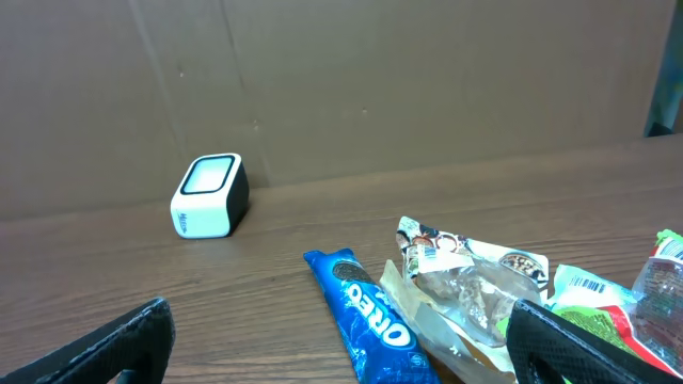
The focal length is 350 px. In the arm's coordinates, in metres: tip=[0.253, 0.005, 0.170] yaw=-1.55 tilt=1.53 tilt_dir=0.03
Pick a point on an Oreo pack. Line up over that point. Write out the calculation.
Oreo pack: at (369, 318)
Going straight down, the gripper lands: below the picture
Error right in the picture ≈ 0.001 m
Error up in the picture ≈ 0.146 m
Picture right, in the arm's axes = (cos(yaw), sin(yaw)) = (cos(-1.55), sin(-1.55)) = (0.021, -1.000)
Picture up, in the arm's axes = (-sin(yaw), cos(yaw)) = (1.000, 0.021)
Move = error right × picture right + error up × picture up = 0.001 × (0.021, -1.000) + 0.146 × (1.000, 0.021) = (0.146, 0.002) m
Goal = tip + move = (0.253, 0.005) + (0.146, 0.002) = (0.399, 0.007) m
Length of the move = √(0.146² + 0.002²) = 0.146 m
Lined up already (within 0.02 m)? 0.146 ≥ 0.02, so no
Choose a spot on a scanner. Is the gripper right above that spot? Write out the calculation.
Scanner: at (211, 195)
Going straight down, the gripper lands: below the picture
Error right in the picture ≈ -0.205 m
Error up in the picture ≈ 0.364 m
Picture right, in the arm's axes = (cos(yaw), sin(yaw)) = (cos(-1.55), sin(-1.55)) = (0.021, -1.000)
Picture up, in the arm's axes = (-sin(yaw), cos(yaw)) = (1.000, 0.021)
Move = error right × picture right + error up × picture up = -0.205 × (0.021, -1.000) + 0.364 × (1.000, 0.021) = (0.360, 0.213) m
Goal = tip + move = (0.253, 0.005) + (0.360, 0.213) = (0.613, 0.218) m
Length of the move = √(0.360² + 0.213²) = 0.418 m
Lined up (within 0.02 m)? 0.418 ≥ 0.02, so no
